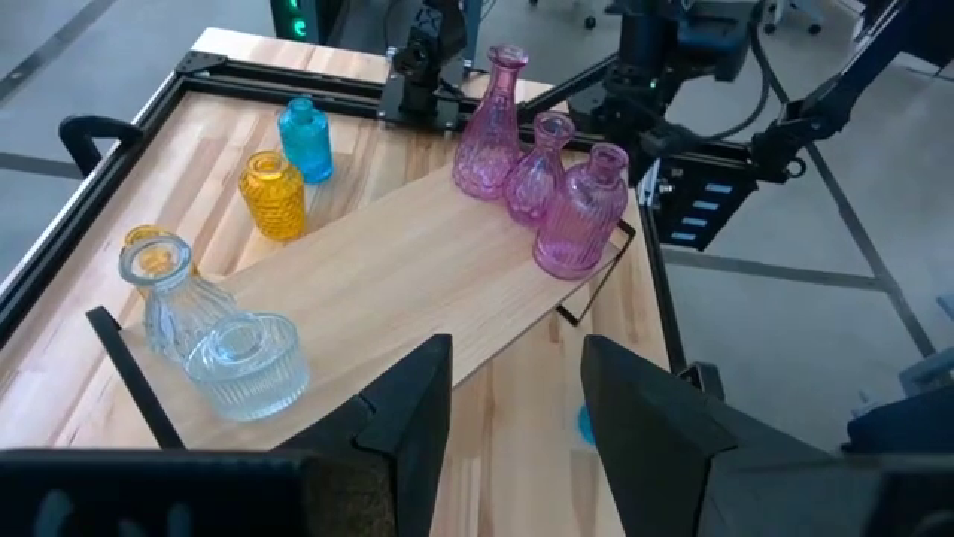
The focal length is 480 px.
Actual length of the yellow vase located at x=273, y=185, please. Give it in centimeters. 10.9 centimetres
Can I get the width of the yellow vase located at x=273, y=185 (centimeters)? 6.4 centimetres
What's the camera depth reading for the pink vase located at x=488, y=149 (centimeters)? 47.3 centimetres
